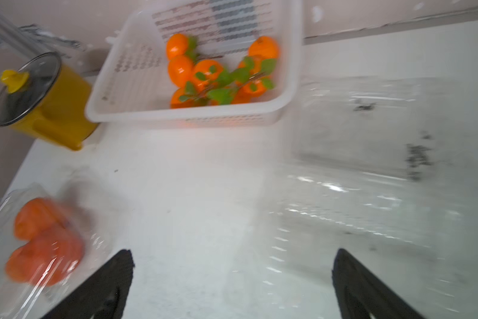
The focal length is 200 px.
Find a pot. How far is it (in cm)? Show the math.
Position in the image: (55, 113)
Edges: (37, 138), (62, 61)
Apparent size = √((62 - 37)² + (138 - 61)²) = 81 px
True size ≈ 15.0 cm
Distance = focal length × true size / apparent size = 200 × 15.0 / 81 = 37.0 cm
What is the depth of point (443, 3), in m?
0.339
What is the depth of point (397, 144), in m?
0.275
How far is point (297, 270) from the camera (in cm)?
25.3
